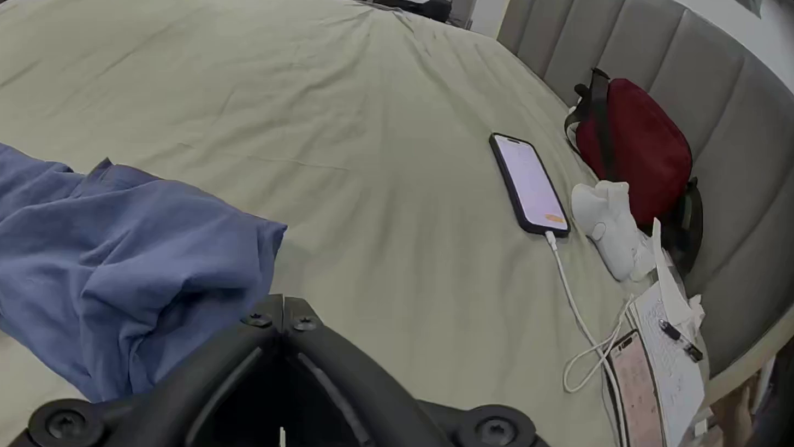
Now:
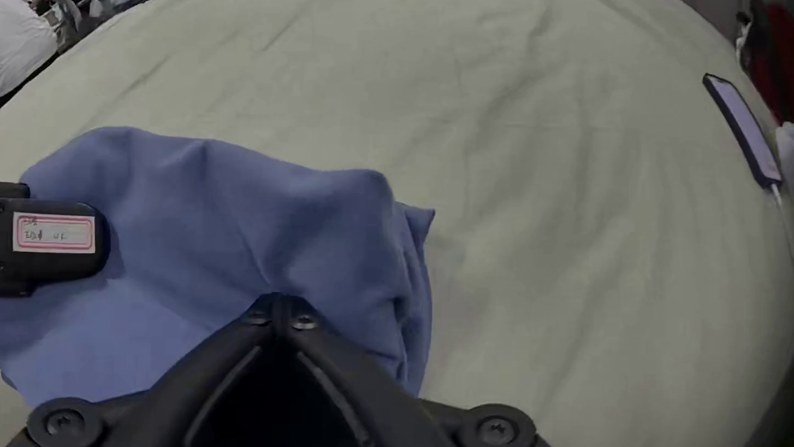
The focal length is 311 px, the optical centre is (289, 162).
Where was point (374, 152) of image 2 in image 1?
[130, 160]
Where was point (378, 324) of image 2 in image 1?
[70, 239]
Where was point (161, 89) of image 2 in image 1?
[25, 91]
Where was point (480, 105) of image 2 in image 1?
[218, 137]
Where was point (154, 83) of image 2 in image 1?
[21, 83]
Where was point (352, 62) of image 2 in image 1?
[153, 94]
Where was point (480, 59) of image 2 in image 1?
[245, 103]
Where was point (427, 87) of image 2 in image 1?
[189, 121]
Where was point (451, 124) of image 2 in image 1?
[188, 148]
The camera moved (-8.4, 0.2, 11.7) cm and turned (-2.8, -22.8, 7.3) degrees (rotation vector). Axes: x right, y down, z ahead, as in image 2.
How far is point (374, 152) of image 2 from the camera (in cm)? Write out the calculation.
Match in image 1: (130, 160)
Lens distortion: too large to triangulate
Depth ≈ 18.1 cm
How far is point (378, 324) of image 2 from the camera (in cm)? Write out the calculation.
Match in image 1: (70, 239)
Lens distortion: too large to triangulate
Depth ≈ 8.4 cm
